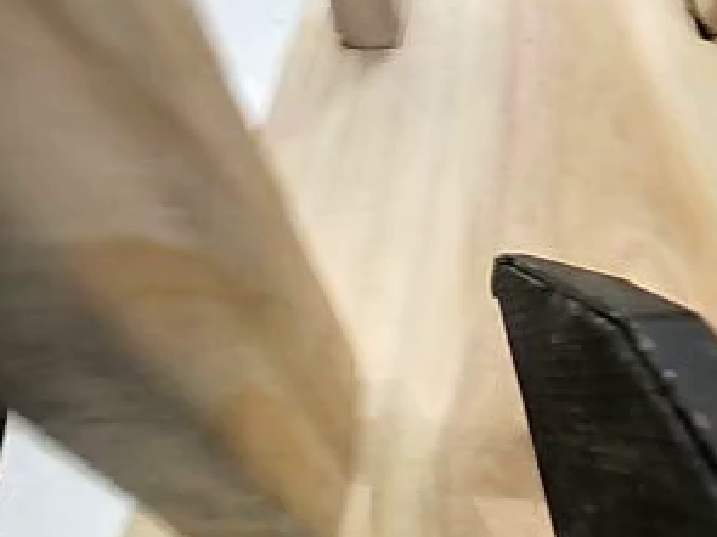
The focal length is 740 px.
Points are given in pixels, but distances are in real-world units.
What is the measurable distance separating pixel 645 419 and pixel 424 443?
0.060m

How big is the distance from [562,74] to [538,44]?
1.6 cm

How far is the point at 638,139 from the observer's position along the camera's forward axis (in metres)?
0.181

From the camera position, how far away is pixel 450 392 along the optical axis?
13.1 centimetres

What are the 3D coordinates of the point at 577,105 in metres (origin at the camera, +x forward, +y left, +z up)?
(0.191, -0.053, 0.040)

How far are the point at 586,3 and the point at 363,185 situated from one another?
0.102 metres

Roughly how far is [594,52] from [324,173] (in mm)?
85

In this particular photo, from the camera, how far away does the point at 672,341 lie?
0.072m

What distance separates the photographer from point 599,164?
17.6 cm

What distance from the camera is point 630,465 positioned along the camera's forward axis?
72mm

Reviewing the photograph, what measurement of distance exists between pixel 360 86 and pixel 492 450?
0.368 feet

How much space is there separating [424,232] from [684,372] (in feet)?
0.308

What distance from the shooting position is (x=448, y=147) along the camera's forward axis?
181mm

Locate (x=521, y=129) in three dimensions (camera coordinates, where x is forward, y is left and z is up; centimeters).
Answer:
(18.5, -3.8, 3.4)

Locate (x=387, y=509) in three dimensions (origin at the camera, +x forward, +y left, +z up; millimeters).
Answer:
(117, -4, -37)

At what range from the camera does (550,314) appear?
88mm

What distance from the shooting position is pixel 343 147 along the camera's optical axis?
0.600 ft

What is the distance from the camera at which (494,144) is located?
0.595 feet
